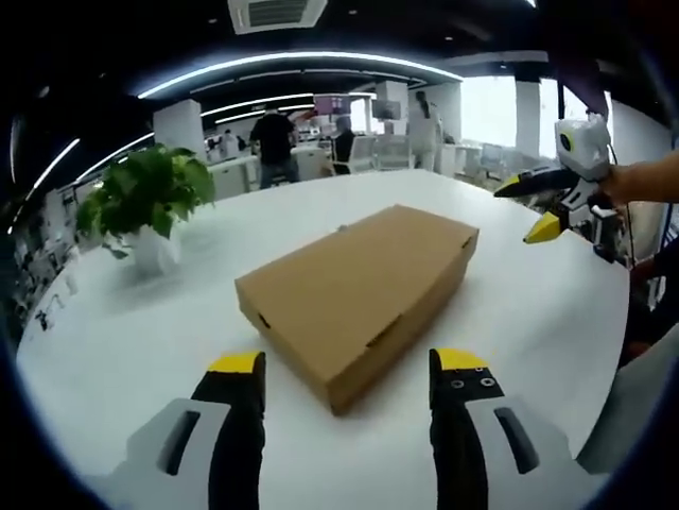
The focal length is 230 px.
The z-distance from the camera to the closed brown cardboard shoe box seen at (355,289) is 7.8 inches.
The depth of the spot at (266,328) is 7.2 inches.
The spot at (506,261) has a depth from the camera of 14.4 inches.
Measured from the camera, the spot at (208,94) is 144.7 inches away.
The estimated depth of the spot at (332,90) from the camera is 213.3 inches.
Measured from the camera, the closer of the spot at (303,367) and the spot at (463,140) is the spot at (303,367).
